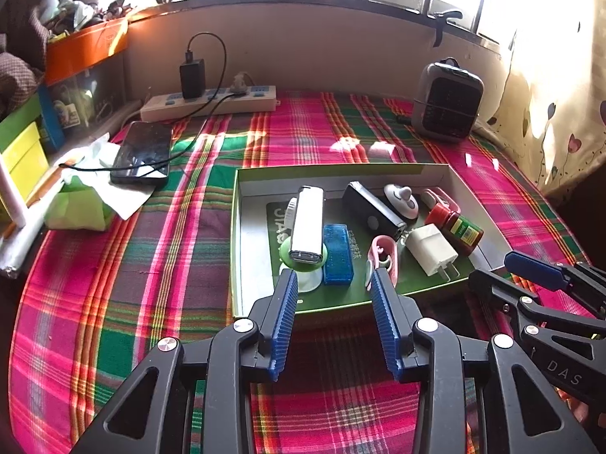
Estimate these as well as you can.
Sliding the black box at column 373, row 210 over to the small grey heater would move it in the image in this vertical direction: up.
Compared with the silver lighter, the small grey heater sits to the right in the photo.
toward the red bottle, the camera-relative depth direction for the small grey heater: closer
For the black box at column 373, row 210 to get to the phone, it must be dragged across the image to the left.
